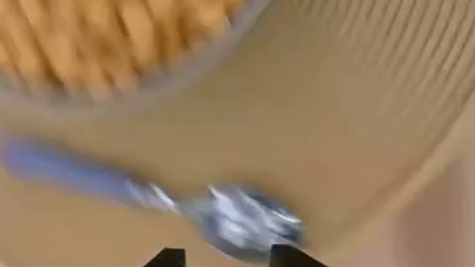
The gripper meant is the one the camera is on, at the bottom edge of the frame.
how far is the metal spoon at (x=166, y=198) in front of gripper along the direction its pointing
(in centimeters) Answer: 9.9 cm.
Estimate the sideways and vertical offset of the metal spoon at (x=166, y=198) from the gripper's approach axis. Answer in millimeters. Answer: 24 mm left, then 25 mm down.
